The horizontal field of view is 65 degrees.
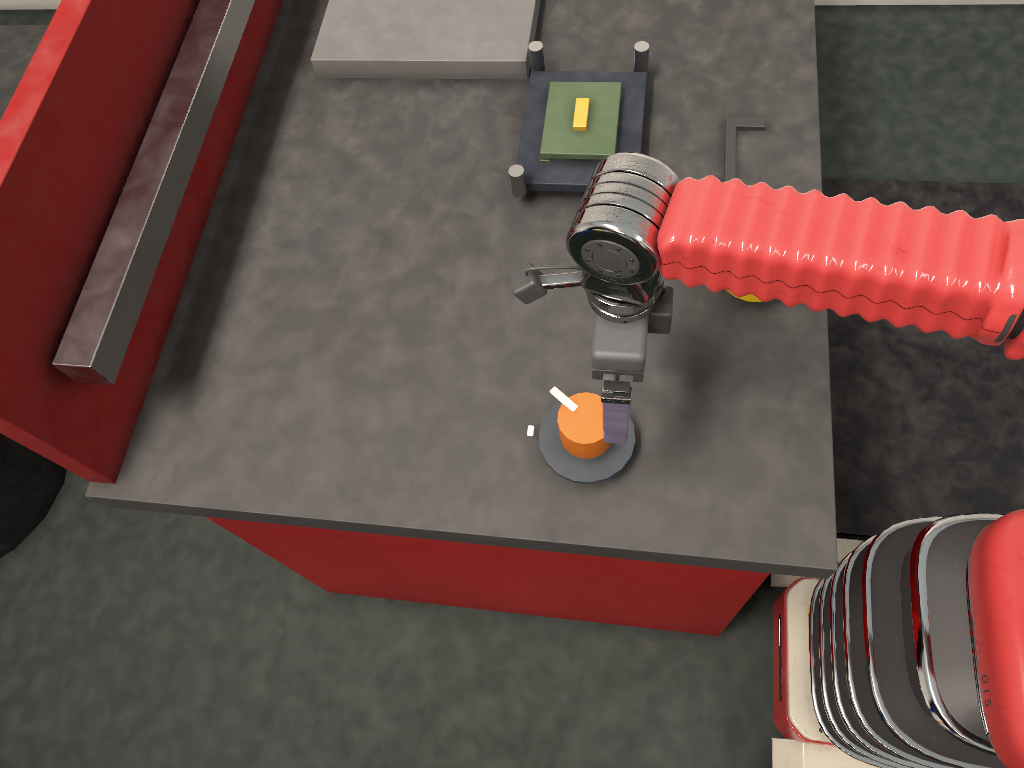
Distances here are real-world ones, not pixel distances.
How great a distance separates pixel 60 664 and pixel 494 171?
5.173 ft

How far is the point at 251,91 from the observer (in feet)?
4.463

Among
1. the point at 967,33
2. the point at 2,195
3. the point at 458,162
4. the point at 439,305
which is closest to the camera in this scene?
the point at 2,195

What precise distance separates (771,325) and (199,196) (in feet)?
2.827

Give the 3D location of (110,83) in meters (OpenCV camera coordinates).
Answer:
(-0.504, -0.377, 1.009)

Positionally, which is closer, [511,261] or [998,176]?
[511,261]

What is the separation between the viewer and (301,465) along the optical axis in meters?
1.055

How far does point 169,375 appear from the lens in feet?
3.732

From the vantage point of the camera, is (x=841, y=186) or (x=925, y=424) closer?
(x=925, y=424)

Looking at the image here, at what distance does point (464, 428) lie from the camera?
1051mm

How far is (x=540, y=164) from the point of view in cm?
117.5

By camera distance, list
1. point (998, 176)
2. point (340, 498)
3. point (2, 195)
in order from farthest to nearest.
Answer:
1. point (998, 176)
2. point (340, 498)
3. point (2, 195)

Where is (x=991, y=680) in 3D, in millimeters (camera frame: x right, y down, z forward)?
(570, 352, 954)

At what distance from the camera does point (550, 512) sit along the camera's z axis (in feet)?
3.249

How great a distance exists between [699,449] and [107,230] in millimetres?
788

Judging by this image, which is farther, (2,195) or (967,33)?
(967,33)

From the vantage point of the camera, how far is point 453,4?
52.78 inches

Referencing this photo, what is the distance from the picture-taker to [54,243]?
932mm

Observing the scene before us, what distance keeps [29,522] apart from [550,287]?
1.875 metres

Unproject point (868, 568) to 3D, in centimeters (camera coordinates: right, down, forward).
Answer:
(54.2, 28.0, 122.0)

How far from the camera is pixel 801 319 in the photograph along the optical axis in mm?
1065

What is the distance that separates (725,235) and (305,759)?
5.291 feet

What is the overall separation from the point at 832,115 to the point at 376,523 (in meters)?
1.966
